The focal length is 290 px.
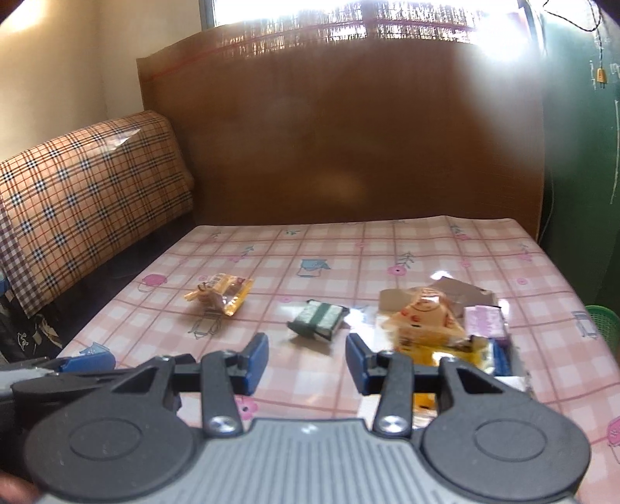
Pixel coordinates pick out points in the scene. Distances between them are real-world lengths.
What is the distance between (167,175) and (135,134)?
8.38 inches

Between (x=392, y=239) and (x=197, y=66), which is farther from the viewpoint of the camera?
(x=197, y=66)

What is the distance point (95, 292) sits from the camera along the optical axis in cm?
82.6

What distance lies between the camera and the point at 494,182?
0.834 meters

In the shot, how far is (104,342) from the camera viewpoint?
1.160 ft

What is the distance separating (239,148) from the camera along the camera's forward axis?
1.012m

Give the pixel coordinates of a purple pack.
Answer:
[486, 322]

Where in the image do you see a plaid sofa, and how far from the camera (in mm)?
[85, 194], 669 mm

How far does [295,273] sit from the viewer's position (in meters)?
0.470

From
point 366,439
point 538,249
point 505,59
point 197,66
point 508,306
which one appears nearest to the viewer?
point 366,439

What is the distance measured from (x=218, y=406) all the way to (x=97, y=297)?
1.092 m

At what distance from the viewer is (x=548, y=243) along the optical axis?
794 millimetres

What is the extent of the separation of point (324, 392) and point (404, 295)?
0.162 meters

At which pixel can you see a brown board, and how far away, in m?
[349,155], 0.945 m

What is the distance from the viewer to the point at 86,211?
677 mm

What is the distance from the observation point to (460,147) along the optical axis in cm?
82.6

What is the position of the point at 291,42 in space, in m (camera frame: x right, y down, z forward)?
(-0.068, -0.822, 0.796)

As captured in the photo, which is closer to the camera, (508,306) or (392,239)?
(508,306)

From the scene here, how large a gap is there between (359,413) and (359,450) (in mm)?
221

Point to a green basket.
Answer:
(605, 326)

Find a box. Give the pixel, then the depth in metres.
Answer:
(465, 295), 0.320 metres

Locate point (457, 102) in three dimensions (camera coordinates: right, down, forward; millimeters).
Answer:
(498, -567, 758)
